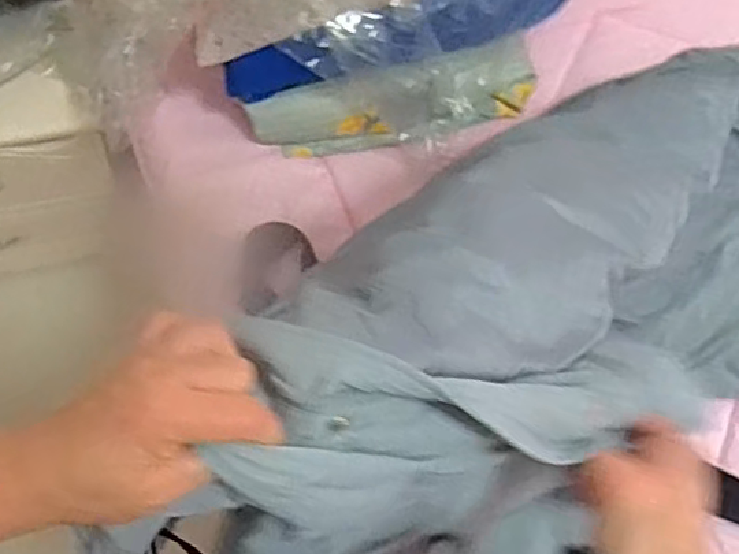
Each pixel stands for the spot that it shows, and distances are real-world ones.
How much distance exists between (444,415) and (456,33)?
693 millimetres

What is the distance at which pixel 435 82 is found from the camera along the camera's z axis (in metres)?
1.04

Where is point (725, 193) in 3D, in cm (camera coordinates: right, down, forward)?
(39.7, -10.0, 98.8)

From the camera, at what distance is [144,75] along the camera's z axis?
0.99m

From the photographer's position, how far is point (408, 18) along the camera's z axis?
932 millimetres

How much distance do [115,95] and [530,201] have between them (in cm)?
62.1

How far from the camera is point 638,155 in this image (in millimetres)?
793

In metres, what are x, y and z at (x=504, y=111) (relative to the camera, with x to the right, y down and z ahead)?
(0.171, -0.226, 1.092)

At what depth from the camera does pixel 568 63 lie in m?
1.17

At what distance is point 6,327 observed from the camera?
5.003 feet

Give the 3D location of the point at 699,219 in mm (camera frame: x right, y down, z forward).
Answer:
(358, -68, 957)

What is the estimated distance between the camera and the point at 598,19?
3.984 feet

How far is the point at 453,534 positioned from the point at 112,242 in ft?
3.82

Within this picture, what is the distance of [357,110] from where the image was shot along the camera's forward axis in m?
1.05

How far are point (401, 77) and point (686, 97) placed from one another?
335mm

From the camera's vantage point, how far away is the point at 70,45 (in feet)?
3.67
